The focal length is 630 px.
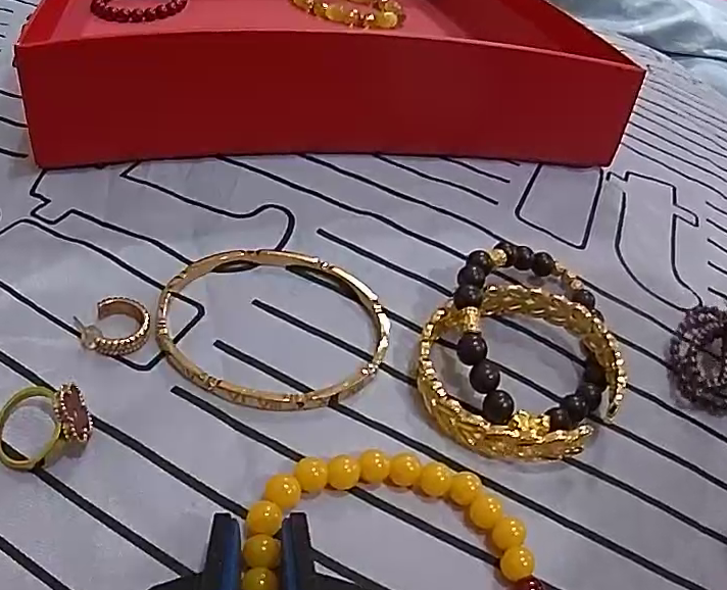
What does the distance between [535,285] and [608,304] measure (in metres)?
0.027

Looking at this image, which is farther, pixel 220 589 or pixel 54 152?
pixel 54 152

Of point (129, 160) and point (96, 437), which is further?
point (129, 160)

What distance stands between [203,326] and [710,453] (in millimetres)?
152

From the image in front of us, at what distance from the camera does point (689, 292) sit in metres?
0.218

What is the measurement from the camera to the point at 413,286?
18.8 centimetres

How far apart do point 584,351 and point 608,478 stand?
4.4 cm

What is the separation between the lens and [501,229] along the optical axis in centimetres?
21.7

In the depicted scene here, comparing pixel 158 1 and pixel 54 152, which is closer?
pixel 54 152

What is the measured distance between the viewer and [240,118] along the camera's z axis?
0.692 feet

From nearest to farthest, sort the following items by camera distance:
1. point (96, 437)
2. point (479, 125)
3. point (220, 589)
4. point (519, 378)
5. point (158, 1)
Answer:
1. point (220, 589)
2. point (96, 437)
3. point (519, 378)
4. point (479, 125)
5. point (158, 1)

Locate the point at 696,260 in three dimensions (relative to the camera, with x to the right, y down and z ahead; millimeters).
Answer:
(139, -18, 235)

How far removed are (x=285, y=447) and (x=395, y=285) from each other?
0.216 feet

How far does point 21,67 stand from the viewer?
0.564ft

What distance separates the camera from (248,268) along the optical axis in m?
0.182

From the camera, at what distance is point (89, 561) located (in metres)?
0.111

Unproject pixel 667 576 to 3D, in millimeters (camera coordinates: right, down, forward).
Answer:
(79, 66, 132)

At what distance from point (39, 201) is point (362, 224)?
10.9cm

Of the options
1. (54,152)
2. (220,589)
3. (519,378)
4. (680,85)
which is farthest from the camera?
(680,85)

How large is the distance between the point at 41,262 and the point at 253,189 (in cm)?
7.5

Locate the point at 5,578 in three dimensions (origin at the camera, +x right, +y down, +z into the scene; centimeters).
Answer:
(-7.2, 5.7, 10.3)

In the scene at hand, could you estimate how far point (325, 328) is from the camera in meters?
0.170

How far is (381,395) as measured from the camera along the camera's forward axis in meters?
0.157
